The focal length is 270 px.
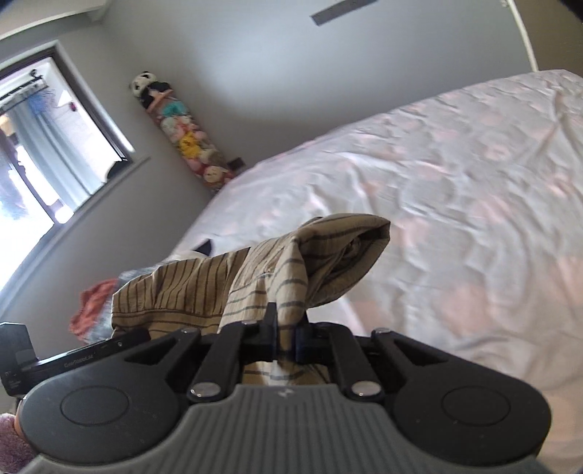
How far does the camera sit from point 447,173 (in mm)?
458

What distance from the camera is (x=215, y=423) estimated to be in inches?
1.80

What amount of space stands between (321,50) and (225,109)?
84.5 cm

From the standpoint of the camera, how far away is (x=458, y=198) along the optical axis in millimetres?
396

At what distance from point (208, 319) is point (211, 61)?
2.001 meters

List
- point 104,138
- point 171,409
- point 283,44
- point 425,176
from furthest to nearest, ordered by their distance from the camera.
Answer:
point 104,138
point 283,44
point 425,176
point 171,409

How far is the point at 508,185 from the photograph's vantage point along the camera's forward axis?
0.340 m

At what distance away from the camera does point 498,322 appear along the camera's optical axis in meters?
0.229

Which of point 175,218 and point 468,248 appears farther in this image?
point 175,218

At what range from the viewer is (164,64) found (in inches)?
64.42

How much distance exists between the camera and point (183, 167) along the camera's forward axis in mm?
2046

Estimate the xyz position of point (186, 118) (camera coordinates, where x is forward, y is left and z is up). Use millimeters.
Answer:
(1832, 782, 978)

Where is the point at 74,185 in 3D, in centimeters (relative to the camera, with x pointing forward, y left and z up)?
(218.7, 226.0, 64.3)

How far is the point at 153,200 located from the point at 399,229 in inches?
70.60

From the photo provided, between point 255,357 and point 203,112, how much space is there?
220.7 centimetres

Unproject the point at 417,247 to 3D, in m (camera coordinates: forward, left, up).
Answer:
(0.383, -0.198, -0.002)

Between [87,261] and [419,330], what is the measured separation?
5.518ft

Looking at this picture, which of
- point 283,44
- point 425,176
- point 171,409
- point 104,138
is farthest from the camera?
point 104,138

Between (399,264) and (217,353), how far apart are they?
1.183 ft

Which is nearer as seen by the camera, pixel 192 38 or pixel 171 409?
pixel 171 409

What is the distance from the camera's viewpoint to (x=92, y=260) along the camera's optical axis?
1.327 meters

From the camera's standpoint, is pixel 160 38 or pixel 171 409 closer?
pixel 171 409

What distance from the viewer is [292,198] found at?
734 mm
